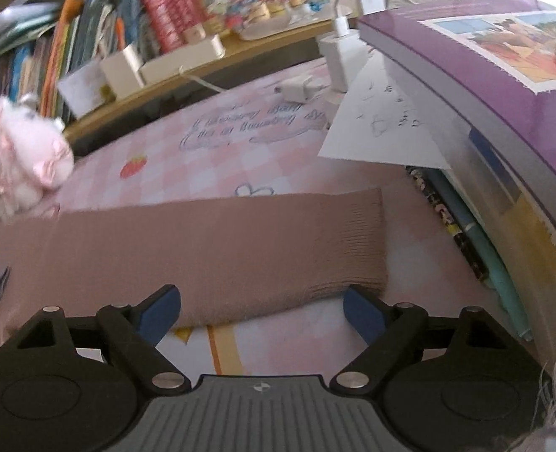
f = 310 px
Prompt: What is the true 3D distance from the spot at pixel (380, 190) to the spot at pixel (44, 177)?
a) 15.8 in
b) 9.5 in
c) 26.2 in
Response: a

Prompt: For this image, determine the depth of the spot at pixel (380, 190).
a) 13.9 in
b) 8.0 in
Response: b

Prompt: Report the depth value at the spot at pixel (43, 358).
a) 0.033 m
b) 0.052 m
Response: b

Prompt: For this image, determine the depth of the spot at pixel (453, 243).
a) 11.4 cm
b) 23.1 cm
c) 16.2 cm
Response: c

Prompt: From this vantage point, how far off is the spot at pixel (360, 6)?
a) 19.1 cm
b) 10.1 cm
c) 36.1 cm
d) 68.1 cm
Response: c

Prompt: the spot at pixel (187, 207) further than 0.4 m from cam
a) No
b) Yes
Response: a

